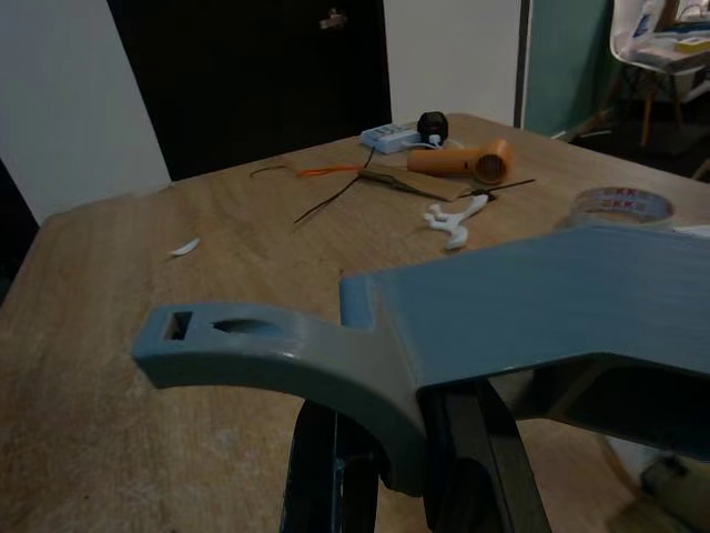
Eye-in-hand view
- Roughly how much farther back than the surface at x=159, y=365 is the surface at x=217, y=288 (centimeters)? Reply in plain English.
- The additional distance from the camera to the surface at x=217, y=288, beyond the surface at x=159, y=365, is 34.9 cm.
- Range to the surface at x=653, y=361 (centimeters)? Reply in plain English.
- The surface at x=653, y=361 is at a depth of 7.4 cm.
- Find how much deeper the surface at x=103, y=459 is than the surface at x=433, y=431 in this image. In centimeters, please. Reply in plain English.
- The camera's distance to the surface at x=103, y=459 is greater than its distance to the surface at x=433, y=431 by 19.0 cm.
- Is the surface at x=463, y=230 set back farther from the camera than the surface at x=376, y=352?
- yes
